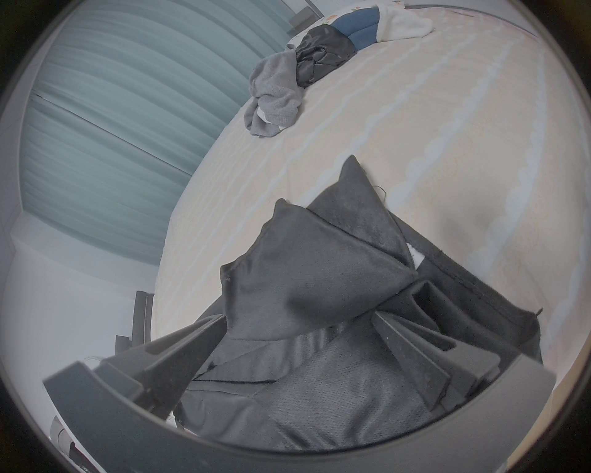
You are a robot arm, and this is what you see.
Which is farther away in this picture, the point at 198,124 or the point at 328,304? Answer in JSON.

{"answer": "point at 198,124"}

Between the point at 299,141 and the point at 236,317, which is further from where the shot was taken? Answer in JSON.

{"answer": "point at 299,141"}

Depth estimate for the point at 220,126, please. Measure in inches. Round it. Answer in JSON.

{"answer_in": 45}

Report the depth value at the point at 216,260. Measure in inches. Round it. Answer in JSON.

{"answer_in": 11}

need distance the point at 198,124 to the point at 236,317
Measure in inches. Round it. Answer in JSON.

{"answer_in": 62}

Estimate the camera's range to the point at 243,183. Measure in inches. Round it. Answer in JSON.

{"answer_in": 12}

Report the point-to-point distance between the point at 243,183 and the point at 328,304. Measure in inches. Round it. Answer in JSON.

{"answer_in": 11}

